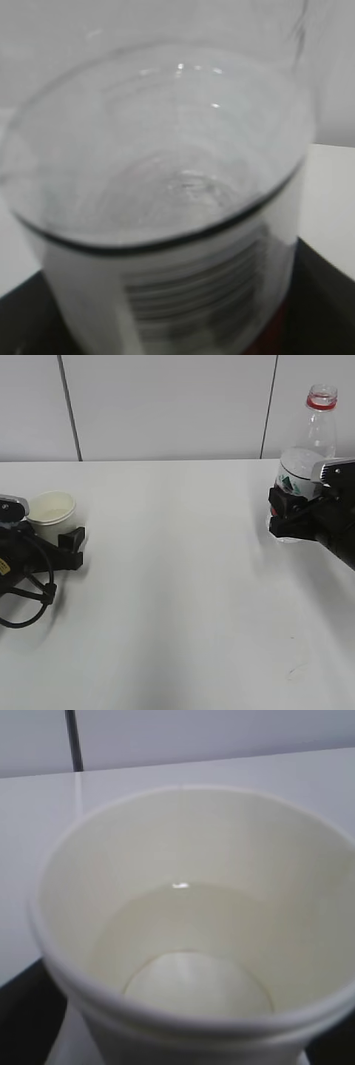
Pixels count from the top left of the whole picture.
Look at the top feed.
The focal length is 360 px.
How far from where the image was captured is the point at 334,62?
343 millimetres

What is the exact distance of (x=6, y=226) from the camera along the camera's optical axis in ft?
1.039

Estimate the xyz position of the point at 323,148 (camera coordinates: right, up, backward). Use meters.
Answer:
(0.153, 0.031, -0.377)

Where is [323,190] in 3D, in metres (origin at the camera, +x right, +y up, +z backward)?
(0.131, -0.012, -0.323)

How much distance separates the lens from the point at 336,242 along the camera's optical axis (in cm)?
27.4

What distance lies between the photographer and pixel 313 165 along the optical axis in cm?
35.4

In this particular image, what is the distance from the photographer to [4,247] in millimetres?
297

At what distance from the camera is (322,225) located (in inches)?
11.36

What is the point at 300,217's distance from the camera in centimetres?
29.8

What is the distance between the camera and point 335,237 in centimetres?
27.8

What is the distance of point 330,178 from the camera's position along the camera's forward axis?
0.336 m

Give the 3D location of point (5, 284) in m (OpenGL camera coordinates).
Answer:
(-0.122, -0.076, -0.267)
